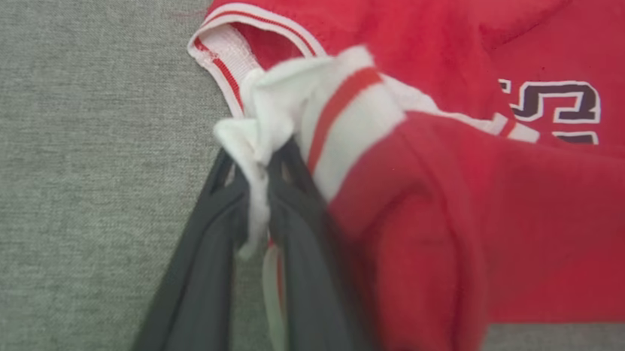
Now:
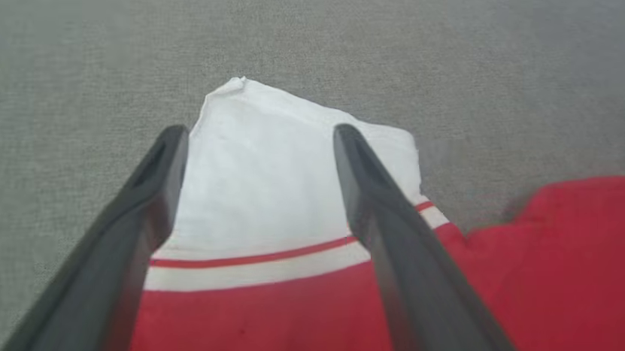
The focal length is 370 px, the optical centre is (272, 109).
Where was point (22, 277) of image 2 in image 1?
[94, 30]
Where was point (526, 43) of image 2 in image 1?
out of view
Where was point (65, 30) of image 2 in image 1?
out of view
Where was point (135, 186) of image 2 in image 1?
on the gripper
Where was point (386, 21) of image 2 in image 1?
out of view
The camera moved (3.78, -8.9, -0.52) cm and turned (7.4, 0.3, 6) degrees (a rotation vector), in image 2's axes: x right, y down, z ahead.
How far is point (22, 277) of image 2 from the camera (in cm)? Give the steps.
Match in image 1: (94, 30)
Lens distortion: too large to triangulate
Depth by eye ~ 17.7 cm
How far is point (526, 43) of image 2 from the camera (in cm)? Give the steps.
Match in image 1: out of view, so can't triangulate
Depth by eye ~ 32.5 cm
